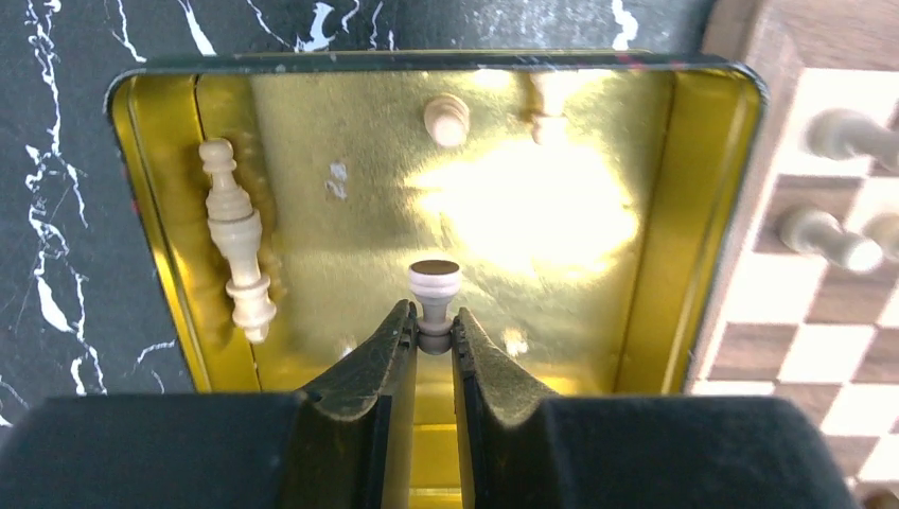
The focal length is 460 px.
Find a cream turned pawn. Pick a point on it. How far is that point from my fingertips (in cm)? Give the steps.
Where the fingertips would meet: at (433, 313), depth ≈ 14.9 cm
Cream turned pawn: at (235, 225), depth ≈ 16.4 cm
Ahead = object depth - fingertip depth = 16.4 - 14.9 = 1.5 cm
Right of the fingertips ≈ -7.1 cm
Down from the fingertips ≈ -3.0 cm
Total distance = √(ahead² + right² + down²) = √(1.5² + (-7.1)² + (-3.0)²) = 7.9 cm
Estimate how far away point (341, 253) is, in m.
0.19
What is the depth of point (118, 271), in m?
0.19
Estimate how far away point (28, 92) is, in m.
0.16
